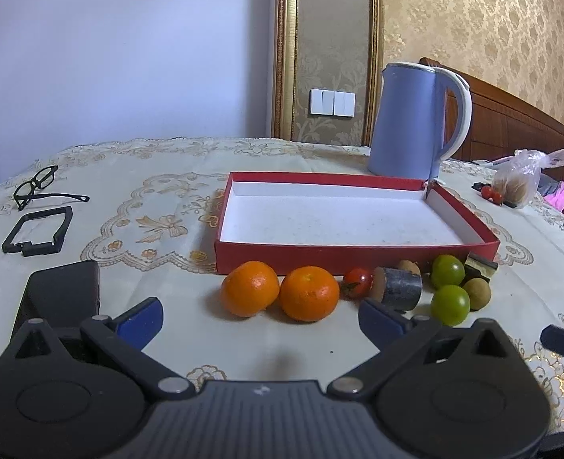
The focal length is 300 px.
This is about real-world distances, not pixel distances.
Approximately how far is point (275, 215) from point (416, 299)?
0.673 ft

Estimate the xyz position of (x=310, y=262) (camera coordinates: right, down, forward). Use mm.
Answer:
(25, 29, 258)

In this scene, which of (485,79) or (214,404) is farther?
(485,79)

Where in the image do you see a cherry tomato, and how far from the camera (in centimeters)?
(358,281), 23.4 centimeters

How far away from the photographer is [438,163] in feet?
1.664

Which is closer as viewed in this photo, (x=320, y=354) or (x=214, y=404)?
(x=214, y=404)

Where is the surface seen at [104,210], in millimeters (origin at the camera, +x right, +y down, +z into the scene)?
(-244, -26, 358)

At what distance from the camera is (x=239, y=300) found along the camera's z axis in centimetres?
20.1

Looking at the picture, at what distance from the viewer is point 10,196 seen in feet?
1.273

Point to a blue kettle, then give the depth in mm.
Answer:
(415, 121), 480 mm

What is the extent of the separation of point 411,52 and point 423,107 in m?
0.809

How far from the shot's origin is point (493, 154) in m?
1.203

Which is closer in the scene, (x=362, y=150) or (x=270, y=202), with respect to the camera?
(x=270, y=202)

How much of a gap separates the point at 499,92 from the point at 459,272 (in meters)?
1.540

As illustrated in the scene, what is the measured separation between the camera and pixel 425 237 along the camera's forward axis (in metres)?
0.348

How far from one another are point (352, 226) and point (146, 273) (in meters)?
0.240

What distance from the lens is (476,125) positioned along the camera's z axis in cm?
112.4

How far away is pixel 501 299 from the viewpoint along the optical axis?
240 millimetres

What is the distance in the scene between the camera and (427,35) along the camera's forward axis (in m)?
0.983

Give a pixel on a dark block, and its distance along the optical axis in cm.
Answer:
(59, 294), 19.5 cm

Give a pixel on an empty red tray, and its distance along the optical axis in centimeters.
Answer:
(353, 253), 25.6 centimeters
